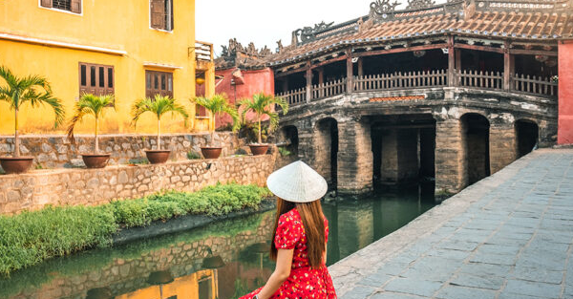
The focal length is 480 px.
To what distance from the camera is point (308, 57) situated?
20.4m

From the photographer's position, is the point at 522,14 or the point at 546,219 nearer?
the point at 546,219

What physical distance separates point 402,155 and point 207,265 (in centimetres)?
1370

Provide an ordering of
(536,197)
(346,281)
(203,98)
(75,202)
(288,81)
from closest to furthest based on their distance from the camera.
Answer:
(346,281) → (536,197) → (75,202) → (203,98) → (288,81)

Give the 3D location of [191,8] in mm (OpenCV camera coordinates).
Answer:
(-3443, -5117, 17074)

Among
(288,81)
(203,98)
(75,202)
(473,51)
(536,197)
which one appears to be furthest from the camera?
(288,81)

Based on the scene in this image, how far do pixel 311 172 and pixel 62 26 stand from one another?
12.4 meters

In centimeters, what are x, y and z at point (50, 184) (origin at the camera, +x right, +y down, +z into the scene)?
(-535, 80, 1057)

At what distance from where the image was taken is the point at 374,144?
2268 centimetres

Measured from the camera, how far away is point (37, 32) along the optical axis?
12.7 meters

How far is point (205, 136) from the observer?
16.9 metres

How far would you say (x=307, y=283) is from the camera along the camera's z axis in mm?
3412

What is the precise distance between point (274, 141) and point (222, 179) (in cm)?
592

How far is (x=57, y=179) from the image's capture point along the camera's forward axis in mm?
10744

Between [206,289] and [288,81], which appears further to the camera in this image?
[288,81]

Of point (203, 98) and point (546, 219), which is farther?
point (203, 98)

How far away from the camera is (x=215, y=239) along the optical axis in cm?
1194

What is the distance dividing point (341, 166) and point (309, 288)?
15699 millimetres

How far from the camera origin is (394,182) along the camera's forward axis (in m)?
21.1

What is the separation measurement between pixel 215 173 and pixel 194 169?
1.03 meters

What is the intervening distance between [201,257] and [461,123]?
1101 cm

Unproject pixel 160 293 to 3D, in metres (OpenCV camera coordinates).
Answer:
(-2.17, 2.48, 8.16)

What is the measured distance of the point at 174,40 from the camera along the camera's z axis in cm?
1656
